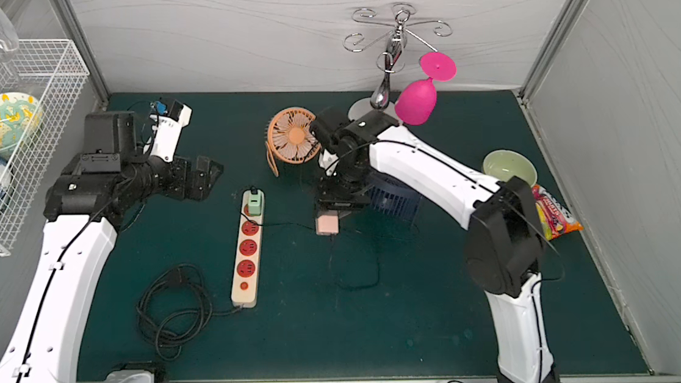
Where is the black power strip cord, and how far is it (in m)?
(190, 309), 0.840 m
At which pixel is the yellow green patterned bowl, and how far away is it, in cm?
(0, 124), 72.4 cm
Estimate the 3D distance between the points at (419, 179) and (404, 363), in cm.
41.0
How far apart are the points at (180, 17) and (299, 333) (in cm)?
75.5
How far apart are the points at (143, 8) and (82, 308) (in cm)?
77.6
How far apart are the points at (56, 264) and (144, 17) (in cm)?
76.1
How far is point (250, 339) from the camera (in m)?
0.834
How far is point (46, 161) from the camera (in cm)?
68.2
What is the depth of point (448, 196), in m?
0.569
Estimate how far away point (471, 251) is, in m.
0.552
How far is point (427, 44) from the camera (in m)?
0.936
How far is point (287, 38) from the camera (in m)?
1.121
